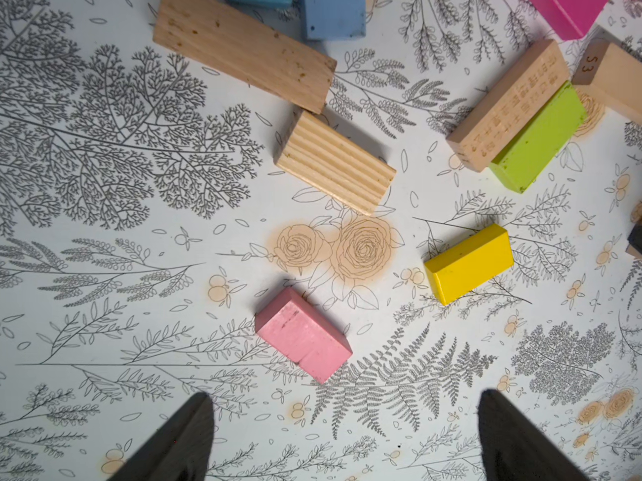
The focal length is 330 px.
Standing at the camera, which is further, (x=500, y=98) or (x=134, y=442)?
(x=134, y=442)

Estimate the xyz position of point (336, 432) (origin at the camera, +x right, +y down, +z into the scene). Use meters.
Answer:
(0.013, 0.138, 0.265)

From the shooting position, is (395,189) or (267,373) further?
(267,373)

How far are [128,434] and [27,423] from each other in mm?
52

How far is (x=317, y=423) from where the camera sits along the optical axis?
25.7cm

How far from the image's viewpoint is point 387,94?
176mm

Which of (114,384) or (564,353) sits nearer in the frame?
(114,384)

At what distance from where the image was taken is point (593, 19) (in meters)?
0.169

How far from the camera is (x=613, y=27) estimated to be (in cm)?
18.9

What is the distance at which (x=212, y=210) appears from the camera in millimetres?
180

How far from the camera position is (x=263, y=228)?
19.0cm

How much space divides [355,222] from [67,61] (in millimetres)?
153

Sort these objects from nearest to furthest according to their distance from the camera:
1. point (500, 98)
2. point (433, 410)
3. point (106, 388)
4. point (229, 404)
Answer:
point (500, 98) < point (106, 388) < point (229, 404) < point (433, 410)

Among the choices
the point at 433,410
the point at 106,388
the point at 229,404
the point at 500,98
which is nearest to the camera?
the point at 500,98

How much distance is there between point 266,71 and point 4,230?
139 millimetres

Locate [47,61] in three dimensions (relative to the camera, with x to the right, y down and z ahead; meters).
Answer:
(-0.113, -0.070, 0.141)

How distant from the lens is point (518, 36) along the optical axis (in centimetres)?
17.8

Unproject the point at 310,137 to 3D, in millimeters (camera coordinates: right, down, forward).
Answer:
(-5, -48, 161)

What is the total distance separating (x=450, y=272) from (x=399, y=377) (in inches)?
3.67

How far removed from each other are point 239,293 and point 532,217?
0.207 meters

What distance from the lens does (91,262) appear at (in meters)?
0.177

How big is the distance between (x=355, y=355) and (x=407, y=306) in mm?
49

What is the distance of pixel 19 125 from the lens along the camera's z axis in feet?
0.487
